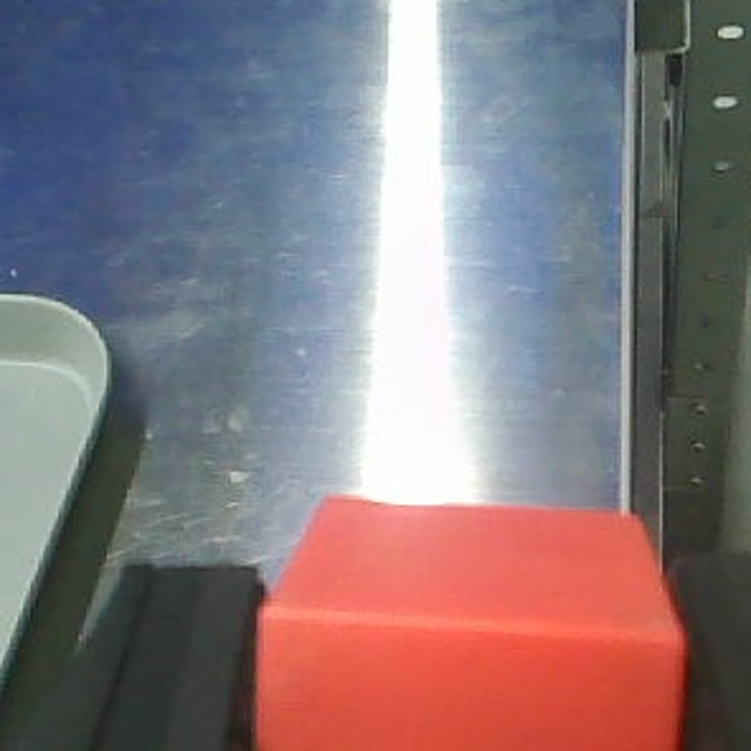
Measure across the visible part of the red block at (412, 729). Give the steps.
Physical size ~ 3.3 cm
Opposite edges: (256, 725), (682, 736)
Size in pixels = sqrt((682 - 256)**2 + (736 - 725)**2) = 426 px
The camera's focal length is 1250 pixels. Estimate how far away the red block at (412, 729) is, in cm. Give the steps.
Depth = focal length * physical size / size in pixels = 1250 * 3.3 / 426 = 9.7 cm
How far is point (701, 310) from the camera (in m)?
0.845
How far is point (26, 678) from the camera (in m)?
0.265
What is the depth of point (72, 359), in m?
0.327
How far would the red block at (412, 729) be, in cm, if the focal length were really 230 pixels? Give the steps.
Depth = focal length * physical size / size in pixels = 230 * 3.3 / 426 = 1.8 cm
